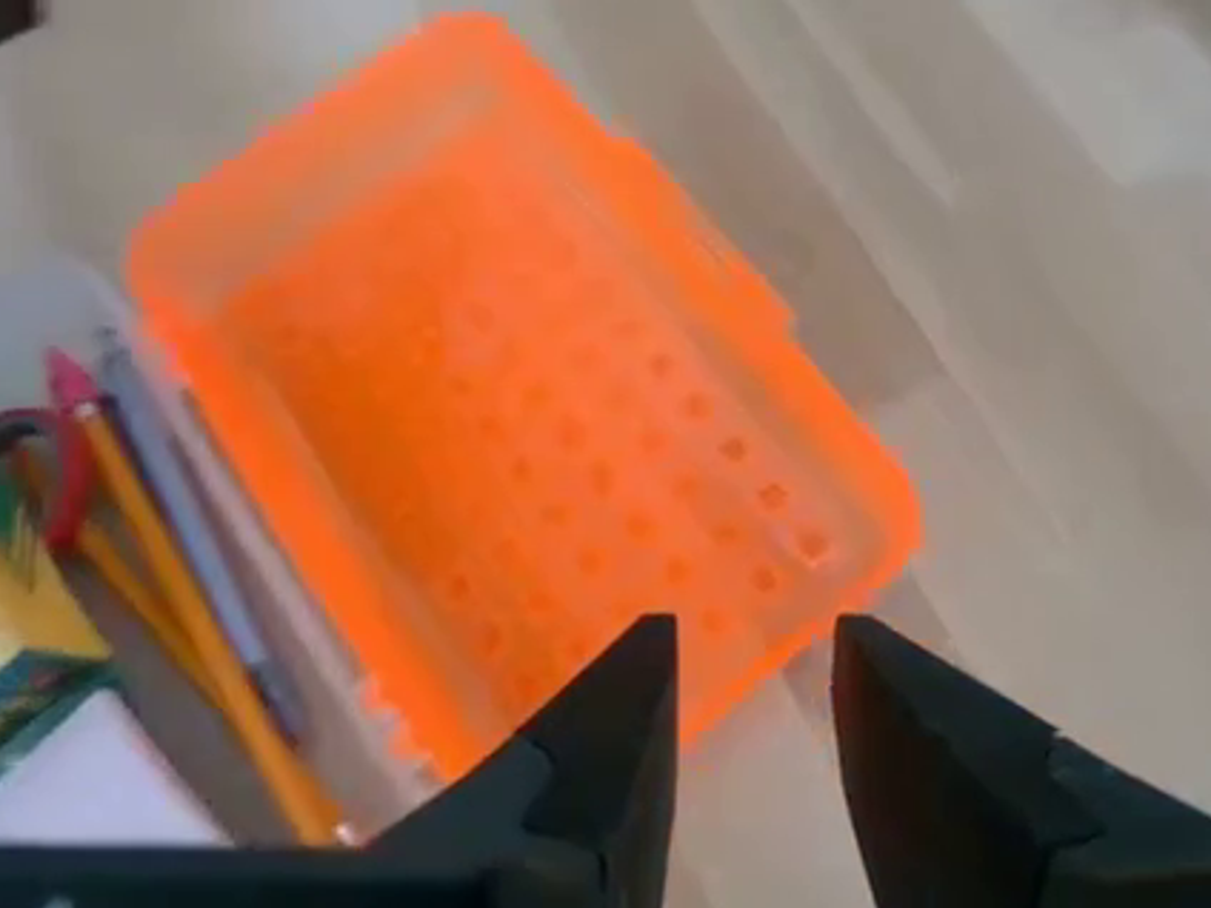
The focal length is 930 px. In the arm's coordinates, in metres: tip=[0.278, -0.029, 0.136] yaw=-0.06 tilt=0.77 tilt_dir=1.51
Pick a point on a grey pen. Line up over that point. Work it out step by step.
Grey pen: at (195, 558)
Going straight down, the gripper lands at: (722, 807)
Offset right in the picture: about -0.149 m
Offset up in the picture: about 0.066 m
Picture right, in the arm's axes = (cos(yaw), sin(yaw)) = (cos(-0.06), sin(-0.06)) = (0.998, -0.060)
Picture up, in the arm's axes = (-sin(yaw), cos(yaw)) = (0.060, 0.998)
Move = offset right * picture right + offset up * picture up = -0.149 * (0.998, -0.060) + 0.066 * (0.060, 0.998) = (-0.145, 0.075) m
Target = tip + move = (0.278, -0.029) + (-0.145, 0.075) = (0.133, 0.046) m
Distance to move = sqrt((-0.145)^2 + 0.075^2) = 0.163 m
Lined up to begin with (within 0.02 m)? 0.163 >= 0.02, so no
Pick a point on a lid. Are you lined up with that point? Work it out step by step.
Lid: at (538, 489)
Going straight down, the gripper lands at: (722, 807)
Offset right in the picture: about -0.053 m
Offset up in the picture: about 0.090 m
Picture right, in the arm's axes = (cos(yaw), sin(yaw)) = (cos(-0.06), sin(-0.06)) = (0.998, -0.060)
Picture up, in the arm's axes = (-sin(yaw), cos(yaw)) = (0.060, 0.998)
Move = offset right * picture right + offset up * picture up = -0.053 * (0.998, -0.060) + 0.090 * (0.060, 0.998) = (-0.047, 0.093) m
Target = tip + move = (0.278, -0.029) + (-0.047, 0.093) = (0.231, 0.064) m
Distance to move = sqrt((-0.047)^2 + 0.093^2) = 0.104 m
Lined up (within 0.02 m)? 0.104 >= 0.02, so no
